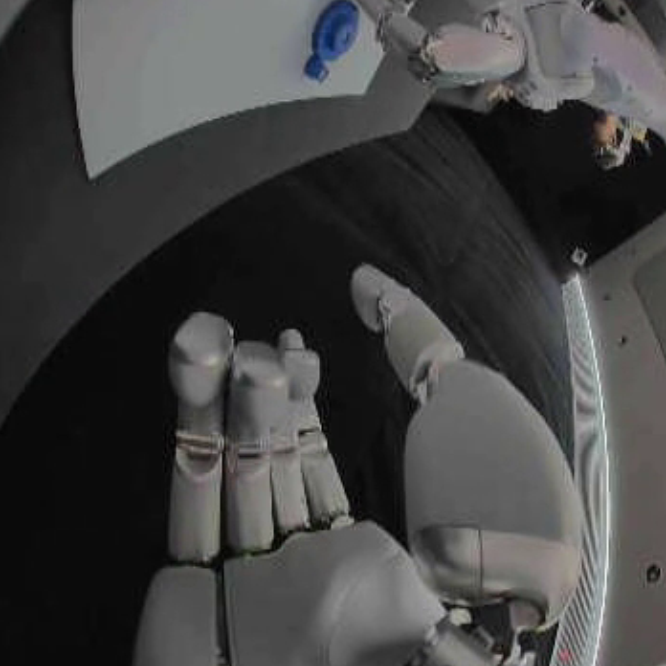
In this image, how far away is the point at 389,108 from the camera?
50.1 cm

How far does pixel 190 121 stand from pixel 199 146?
33 millimetres

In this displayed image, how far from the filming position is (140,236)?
0.709ft

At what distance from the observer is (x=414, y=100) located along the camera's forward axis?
56.7 centimetres

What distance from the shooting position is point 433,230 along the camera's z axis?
46.42 inches

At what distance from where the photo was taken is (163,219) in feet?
0.761

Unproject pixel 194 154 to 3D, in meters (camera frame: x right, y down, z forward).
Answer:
(-0.133, -0.140, 0.212)

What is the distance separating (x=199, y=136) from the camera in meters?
0.202

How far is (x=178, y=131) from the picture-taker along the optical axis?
0.577ft

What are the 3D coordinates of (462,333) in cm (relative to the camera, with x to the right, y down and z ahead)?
(53.8, -0.7, 99.7)

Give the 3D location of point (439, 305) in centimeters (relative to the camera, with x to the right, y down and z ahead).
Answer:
(42.5, -9.7, 98.7)

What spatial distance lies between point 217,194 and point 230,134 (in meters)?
0.069

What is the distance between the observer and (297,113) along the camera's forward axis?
297 mm

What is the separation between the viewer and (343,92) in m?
0.326

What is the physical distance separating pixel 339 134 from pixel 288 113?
0.184 metres

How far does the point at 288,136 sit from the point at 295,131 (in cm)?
1.5
